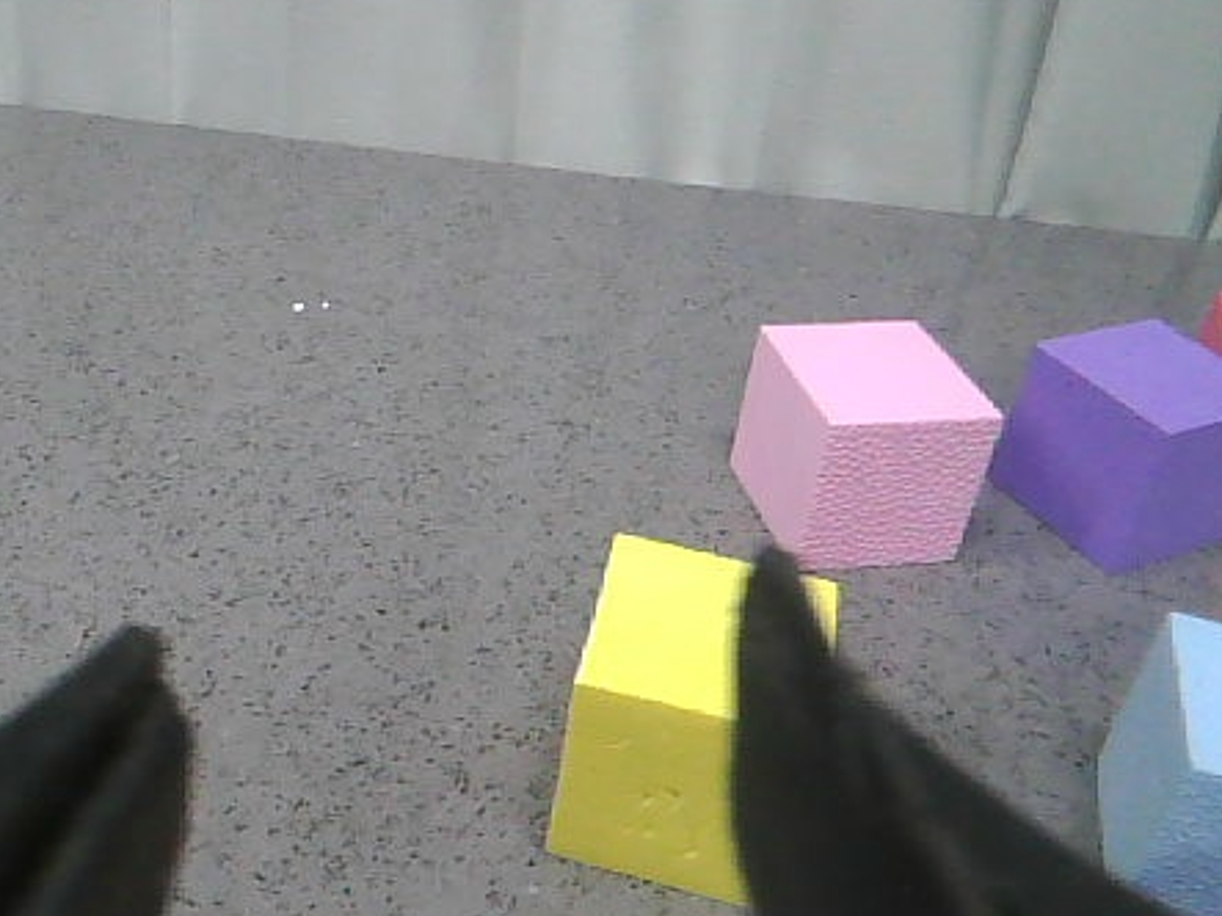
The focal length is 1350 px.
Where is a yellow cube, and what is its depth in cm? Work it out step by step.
Position in the image: (641, 807)
Edges: (645, 879), (701, 552)
Size in pixels = √((701 - 645)² + (879 - 552)²) = 332 px
Real size ≈ 8.4 cm
Distance = focal length × real size / size in pixels = 1350 × 8.4 / 332 = 34.2 cm
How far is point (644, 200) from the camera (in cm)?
69.9
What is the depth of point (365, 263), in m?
0.614
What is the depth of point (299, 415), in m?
0.507
